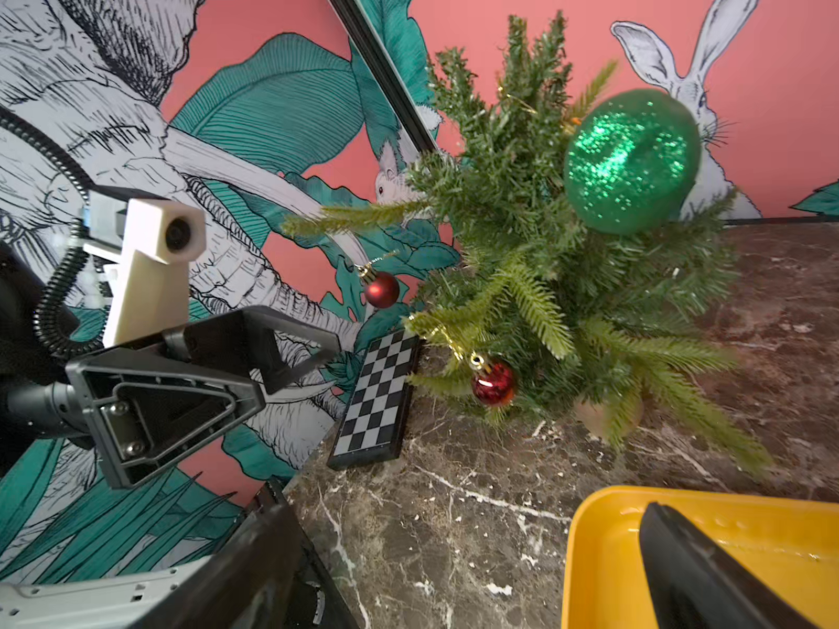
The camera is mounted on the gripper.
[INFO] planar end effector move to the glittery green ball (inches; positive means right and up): +2.6, +3.1
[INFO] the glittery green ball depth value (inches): 5.5
